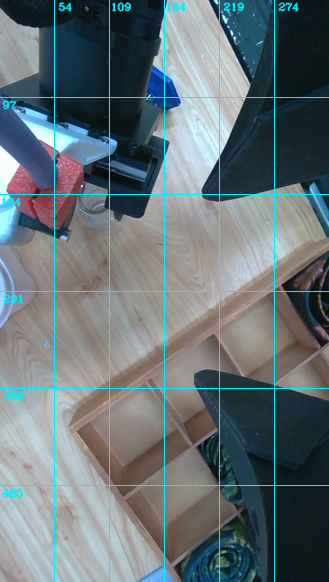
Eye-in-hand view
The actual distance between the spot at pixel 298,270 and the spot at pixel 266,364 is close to 12 cm.
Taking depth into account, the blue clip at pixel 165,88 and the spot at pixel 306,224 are 22 cm apart.
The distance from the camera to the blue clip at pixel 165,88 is 30 cm.
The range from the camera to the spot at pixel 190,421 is 33 cm.
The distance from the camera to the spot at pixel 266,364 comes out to 35 cm.
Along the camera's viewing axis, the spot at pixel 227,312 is 31 cm out.
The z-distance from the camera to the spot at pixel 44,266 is 33 cm.
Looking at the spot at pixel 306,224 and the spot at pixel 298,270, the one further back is the spot at pixel 306,224.
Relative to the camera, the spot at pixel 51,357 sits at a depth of 33 cm.
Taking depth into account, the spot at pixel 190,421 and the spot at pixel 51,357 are 17 cm apart.
